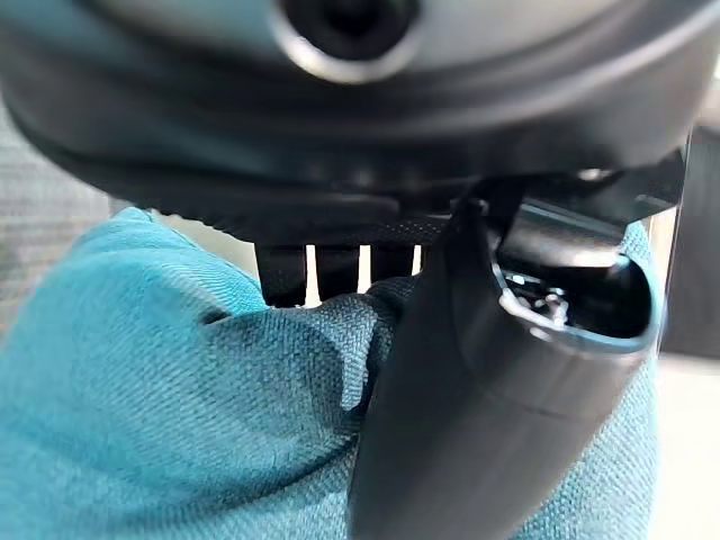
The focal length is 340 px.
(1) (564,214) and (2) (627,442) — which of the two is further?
(2) (627,442)

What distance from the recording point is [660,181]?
7.0 cm

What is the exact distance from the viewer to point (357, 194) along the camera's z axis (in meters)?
0.075

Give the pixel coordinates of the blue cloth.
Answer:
(169,417)

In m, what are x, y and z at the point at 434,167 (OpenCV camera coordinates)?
(0.012, -0.023, 0.068)

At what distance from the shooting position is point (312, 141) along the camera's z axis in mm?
62

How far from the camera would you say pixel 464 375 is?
84 mm

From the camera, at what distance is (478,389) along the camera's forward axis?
82 mm

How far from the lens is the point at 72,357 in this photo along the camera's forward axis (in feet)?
0.319

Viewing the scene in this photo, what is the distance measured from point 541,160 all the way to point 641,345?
4.8 cm

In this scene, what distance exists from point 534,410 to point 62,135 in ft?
0.367

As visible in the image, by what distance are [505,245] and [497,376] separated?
3.0 centimetres

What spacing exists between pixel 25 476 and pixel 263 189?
0.340 ft

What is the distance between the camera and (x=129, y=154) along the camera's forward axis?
0.215 feet

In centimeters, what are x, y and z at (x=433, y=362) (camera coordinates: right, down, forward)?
(1.5, 2.1, 8.9)

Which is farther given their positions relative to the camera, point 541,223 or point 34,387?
point 34,387

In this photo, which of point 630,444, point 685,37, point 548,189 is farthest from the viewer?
point 630,444

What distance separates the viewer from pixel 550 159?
61 millimetres
